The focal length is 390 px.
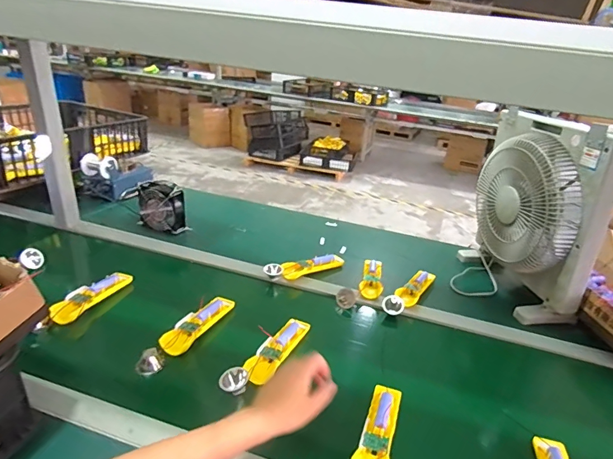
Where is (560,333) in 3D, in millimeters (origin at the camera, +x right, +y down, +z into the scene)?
(533, 218, 777)

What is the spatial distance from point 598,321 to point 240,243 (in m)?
0.874

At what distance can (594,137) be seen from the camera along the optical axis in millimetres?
673

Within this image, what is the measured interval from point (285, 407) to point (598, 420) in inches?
25.42

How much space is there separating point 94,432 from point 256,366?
226 mm

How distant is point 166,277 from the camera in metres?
1.183

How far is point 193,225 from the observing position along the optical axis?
111.0 centimetres

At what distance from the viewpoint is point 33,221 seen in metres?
1.127

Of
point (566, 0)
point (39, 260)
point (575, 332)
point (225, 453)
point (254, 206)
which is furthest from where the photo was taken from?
point (254, 206)

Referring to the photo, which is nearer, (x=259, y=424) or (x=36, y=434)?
(x=259, y=424)

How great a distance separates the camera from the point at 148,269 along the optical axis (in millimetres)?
1180

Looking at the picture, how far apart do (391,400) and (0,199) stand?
1.180 m

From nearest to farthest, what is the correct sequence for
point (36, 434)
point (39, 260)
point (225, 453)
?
point (225, 453)
point (36, 434)
point (39, 260)

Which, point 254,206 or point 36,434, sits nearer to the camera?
point 36,434

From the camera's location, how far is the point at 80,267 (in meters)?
1.204

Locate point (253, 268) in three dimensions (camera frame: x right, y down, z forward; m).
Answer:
(-0.121, 0.093, 0.947)

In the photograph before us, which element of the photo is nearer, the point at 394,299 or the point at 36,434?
the point at 36,434

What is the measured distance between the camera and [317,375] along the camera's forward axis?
56.6cm

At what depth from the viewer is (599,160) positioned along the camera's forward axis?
66.2 centimetres

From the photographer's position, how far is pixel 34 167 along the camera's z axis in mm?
1138

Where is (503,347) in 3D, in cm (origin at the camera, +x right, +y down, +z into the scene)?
(49.0, 29.3, 93.4)

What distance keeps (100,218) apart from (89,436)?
75.7 centimetres

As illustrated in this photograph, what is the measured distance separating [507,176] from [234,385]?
71.7 centimetres
